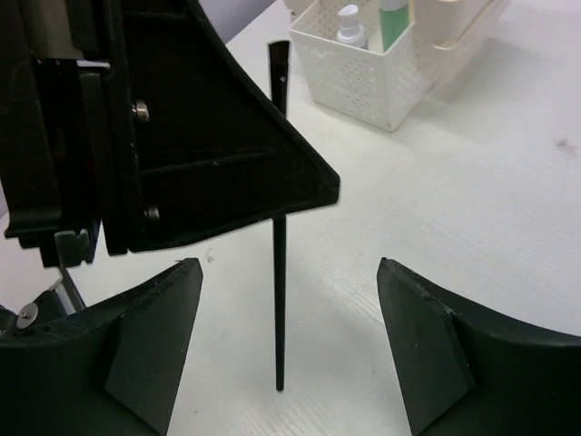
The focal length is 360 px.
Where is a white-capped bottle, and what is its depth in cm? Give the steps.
Location: (348, 23)
Edges: (339, 25), (362, 25)
Apparent size = 362 - 339 = 23 px
Physical size ≈ 2.2 cm
Distance = focal length × physical size / apparent size = 360 × 2.2 / 23 = 34.4 cm
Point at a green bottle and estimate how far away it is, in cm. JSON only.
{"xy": [392, 16], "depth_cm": 37.4}
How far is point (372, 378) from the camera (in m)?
0.277
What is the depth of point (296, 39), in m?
0.369
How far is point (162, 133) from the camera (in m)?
0.103
